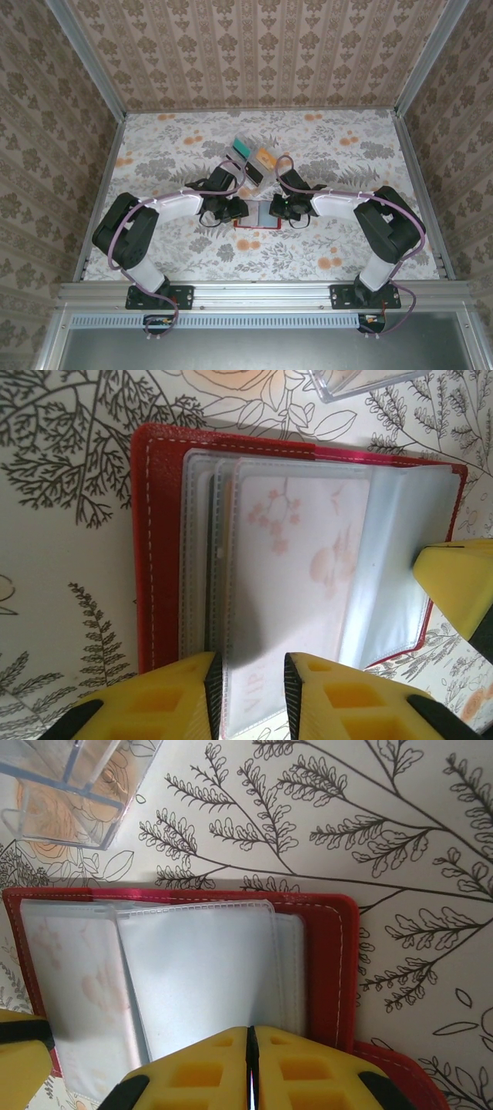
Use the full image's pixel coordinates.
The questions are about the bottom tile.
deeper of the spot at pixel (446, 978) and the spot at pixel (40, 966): spot at pixel (40, 966)
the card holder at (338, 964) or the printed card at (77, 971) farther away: printed card
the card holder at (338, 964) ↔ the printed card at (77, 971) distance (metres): 0.102
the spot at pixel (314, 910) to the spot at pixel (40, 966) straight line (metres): 0.124
